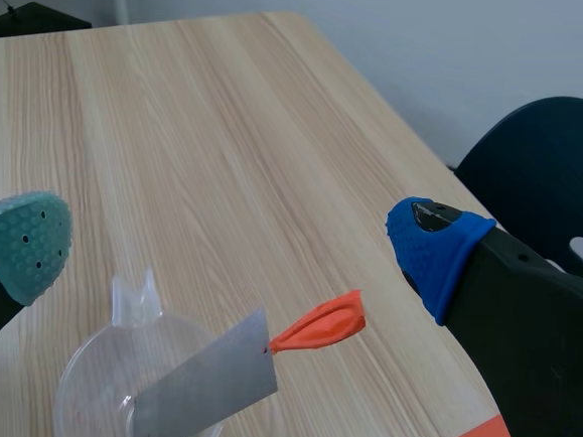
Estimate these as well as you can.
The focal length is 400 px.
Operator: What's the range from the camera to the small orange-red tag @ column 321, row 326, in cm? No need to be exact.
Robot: 17
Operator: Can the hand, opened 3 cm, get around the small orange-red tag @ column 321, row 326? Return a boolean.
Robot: true
